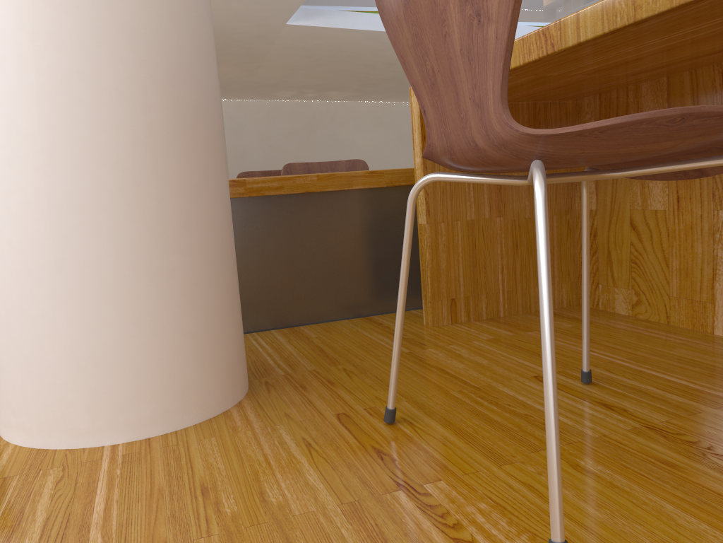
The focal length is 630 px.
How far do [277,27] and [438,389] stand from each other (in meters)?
7.80

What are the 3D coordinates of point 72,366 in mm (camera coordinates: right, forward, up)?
(-429, 929, -141)

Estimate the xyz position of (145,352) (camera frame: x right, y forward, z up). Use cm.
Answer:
(-33, 96, -12)

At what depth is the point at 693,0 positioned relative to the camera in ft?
2.50

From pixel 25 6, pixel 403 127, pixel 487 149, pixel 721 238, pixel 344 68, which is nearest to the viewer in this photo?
pixel 487 149

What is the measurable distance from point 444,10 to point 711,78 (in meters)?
0.86

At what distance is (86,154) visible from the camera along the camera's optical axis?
0.90 metres

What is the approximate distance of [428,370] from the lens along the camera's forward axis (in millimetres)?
1217

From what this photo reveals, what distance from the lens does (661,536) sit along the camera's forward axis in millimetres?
606

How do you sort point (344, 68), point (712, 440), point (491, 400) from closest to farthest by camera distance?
1. point (712, 440)
2. point (491, 400)
3. point (344, 68)

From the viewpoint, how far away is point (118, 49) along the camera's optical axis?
906 millimetres

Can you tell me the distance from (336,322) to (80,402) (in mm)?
880

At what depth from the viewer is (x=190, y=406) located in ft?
3.30

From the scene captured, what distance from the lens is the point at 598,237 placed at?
163cm

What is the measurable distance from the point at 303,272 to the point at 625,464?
43.2 inches

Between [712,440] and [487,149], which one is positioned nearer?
[487,149]

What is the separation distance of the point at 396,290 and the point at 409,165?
39.2 feet

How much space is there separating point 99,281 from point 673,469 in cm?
81

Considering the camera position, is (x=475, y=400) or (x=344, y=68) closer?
(x=475, y=400)

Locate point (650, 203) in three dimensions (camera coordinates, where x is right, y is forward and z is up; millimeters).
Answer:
(669, 1449, 158)

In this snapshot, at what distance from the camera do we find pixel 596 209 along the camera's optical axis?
162 cm

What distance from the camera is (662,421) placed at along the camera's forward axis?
2.91 feet

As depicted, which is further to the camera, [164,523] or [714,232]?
[714,232]
